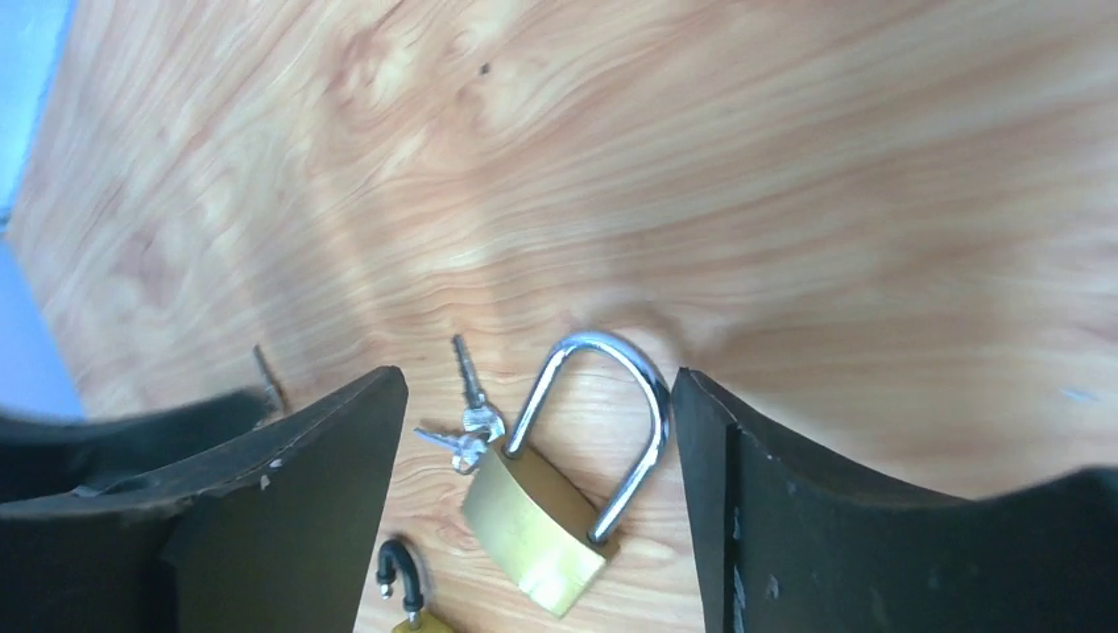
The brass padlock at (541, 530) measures 4.6 cm across.
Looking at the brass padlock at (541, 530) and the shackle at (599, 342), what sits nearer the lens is the shackle.
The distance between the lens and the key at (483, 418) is 21.6 cm.
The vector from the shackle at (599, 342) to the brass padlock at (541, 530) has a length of 7.3 cm.
